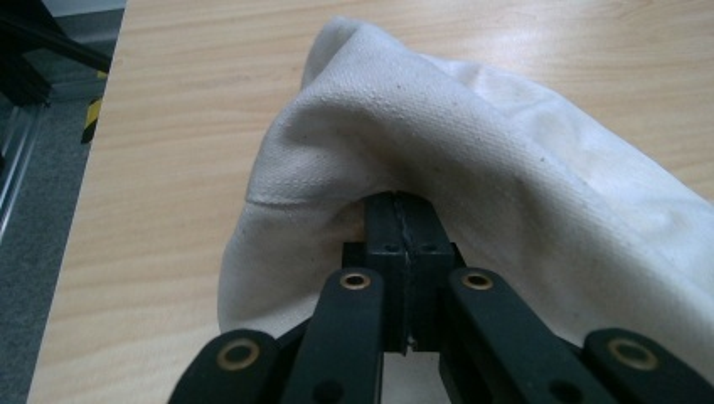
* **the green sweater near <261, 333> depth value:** Not found.
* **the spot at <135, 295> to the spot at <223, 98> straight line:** 13.0 centimetres.
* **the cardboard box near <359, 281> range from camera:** No cardboard box in this image.
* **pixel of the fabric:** <472, 160>
